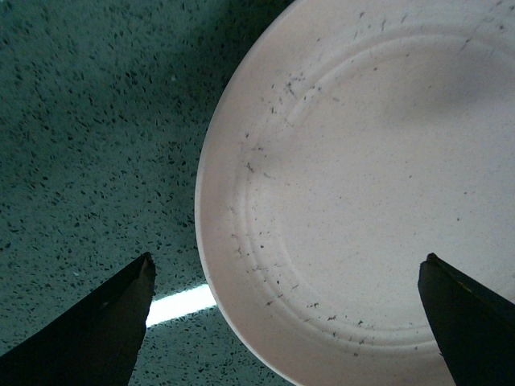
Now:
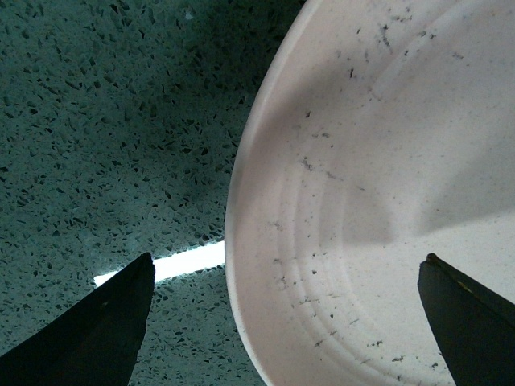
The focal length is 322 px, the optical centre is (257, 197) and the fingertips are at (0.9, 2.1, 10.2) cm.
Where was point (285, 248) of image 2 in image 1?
[239, 226]
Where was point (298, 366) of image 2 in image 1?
[255, 319]
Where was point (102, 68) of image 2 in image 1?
[118, 110]
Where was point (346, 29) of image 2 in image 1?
[264, 85]
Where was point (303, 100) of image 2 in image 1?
[243, 127]
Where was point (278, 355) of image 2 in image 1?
[238, 308]
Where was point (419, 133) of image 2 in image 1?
[320, 146]
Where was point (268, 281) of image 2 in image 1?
[228, 250]
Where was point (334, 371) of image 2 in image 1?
[282, 326]
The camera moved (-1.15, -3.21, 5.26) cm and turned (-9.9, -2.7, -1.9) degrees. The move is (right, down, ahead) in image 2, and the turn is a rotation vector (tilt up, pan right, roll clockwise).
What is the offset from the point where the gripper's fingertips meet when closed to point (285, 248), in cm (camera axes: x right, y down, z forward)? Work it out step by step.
In image 1: (239, 226)
Lens distortion: small
Corrected for the turn = (239, 226) rotated by (9.9, 2.7, 1.9) degrees = (254, 170)
Disparity in y = 170 - 248 = -78 px
Pixels from centre = 170 - 197 = -27 px
Depth = (focal length * move down - pixels from centre * move ahead) / disparity = (322 * (-3.21) - (-27) * 5.26) / (-78) = (-1033.62 - (-142.02)) / (-78) = -891.6 / (-78) = 11.4 cm
Right of the camera = (x - centre x) * depth / focal length = (285 - 257) * 11.4 / 322 = 1.0 cm
Down from the camera = (y - centre y) * depth / focal length = (248 - 197) * 11.4 / 322 = 1.8 cm
From the fingertips = (right, down, depth) - fingertips = (1.0, 1.8, 11.4) - (0.9, 2.1, 10.2) = (0.1, -0.3, 1.2) cm
Is that point where the fingertips would close? maybe
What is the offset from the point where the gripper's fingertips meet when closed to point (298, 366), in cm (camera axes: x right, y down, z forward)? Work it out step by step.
In image 1: (255, 319)
Lens distortion: small
Corrected for the turn = (255, 319) rotated by (9.9, 2.7, 1.9) degrees = (267, 259)
Disparity in y = 259 - 366 = -107 px
Pixels from centre = 259 - 197 = 62 px
Depth = (focal length * move down - pixels from centre * move ahead) / disparity = (322 * (-3.21) - 62 * 5.26) / (-107) = (-1033.62 - 326.12) / (-107) = -1359.74 / (-107) = 12.7 cm
Right of the camera = (x - centre x) * depth / focal length = (298 - 257) * 12.7 / 322 = 1.6 cm
Down from the camera = (y - centre y) * depth / focal length = (366 - 197) * 12.7 / 322 = 6.7 cm
From the fingertips = (right, down, depth) - fingertips = (1.6, 6.7, 12.7) - (0.9, 2.1, 10.2) = (0.7, 4.6, 2.5) cm
Is that point where the fingertips would close? no
